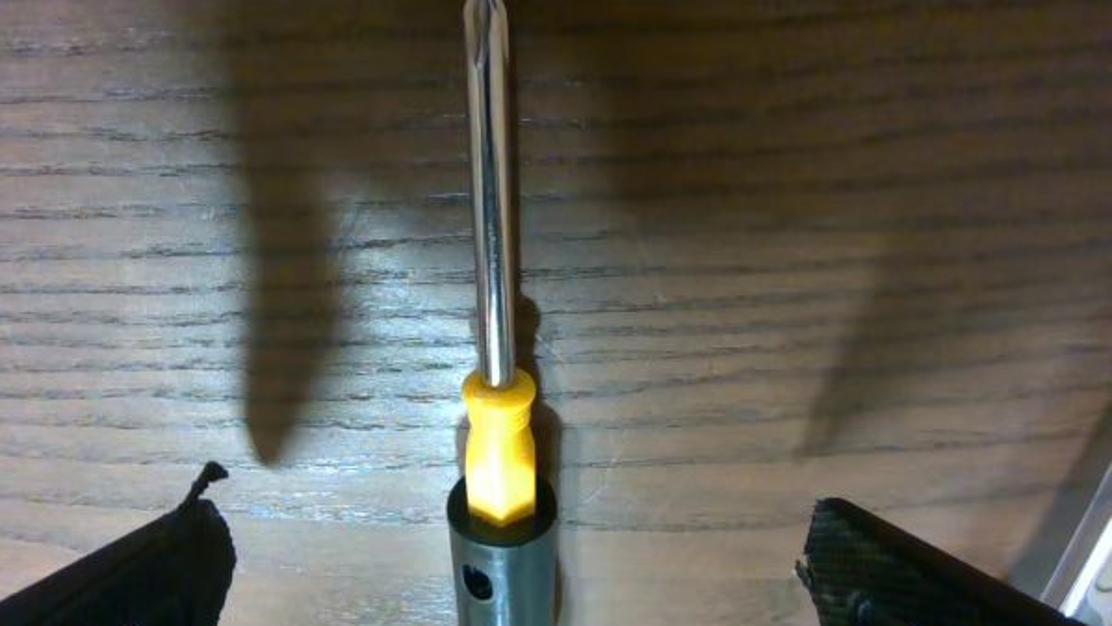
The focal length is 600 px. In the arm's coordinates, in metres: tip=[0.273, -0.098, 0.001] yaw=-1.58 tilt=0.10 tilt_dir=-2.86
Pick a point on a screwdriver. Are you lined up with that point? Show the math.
Screwdriver: at (504, 508)
Spot straight below the gripper: (510, 550)
Gap right in the picture ≈ -0.001 m
Gap up in the picture ≈ 0.008 m
Picture right, in the arm's axes = (cos(yaw), sin(yaw)) = (cos(-1.58), sin(-1.58)) = (-0.009, -1.000)
Picture up, in the arm's axes = (-sin(yaw), cos(yaw)) = (1.000, -0.009)
Move = gap right · picture right + gap up · picture up = -0.001 · (-0.009, -1.000) + 0.008 · (1.000, -0.009) = (0.008, 0.001) m
Goal = tip + move = (0.273, -0.098) + (0.008, 0.001) = (0.281, -0.097) m
Distance to move = √(0.008² + 0.001²) = 0.008 m
Lined up (within 0.02 m)? 0.008 < 0.02, so yes
